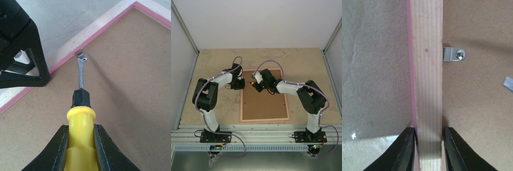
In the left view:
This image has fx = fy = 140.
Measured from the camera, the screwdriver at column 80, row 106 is 87mm away.
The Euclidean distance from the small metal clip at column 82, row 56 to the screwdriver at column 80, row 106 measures 99mm.
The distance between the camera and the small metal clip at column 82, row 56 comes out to 173mm.
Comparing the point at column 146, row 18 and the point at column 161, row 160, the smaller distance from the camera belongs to the point at column 161, row 160.
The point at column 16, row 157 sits 140mm from the camera.
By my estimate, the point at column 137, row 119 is 142mm from the camera.
